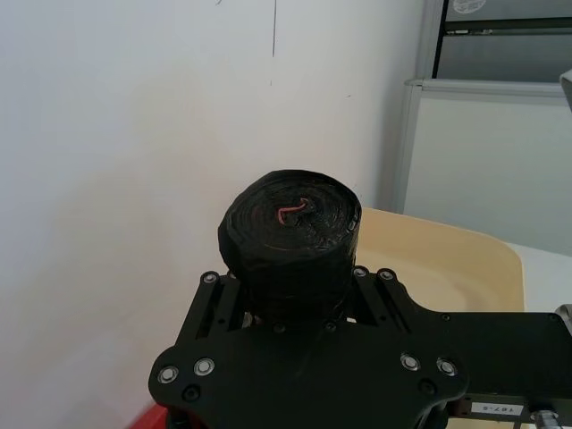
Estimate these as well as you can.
| distance from camera to point <46, 255> | 0.184 m |
| point <334, 206>-to-point <331, 121> depth gap | 0.293 m |
| point <196, 147> vs point <319, 25> nearer | point <196, 147> |
| point <380, 97> camera distance | 0.583 m |
| point <149, 182> depth value | 0.222 m |
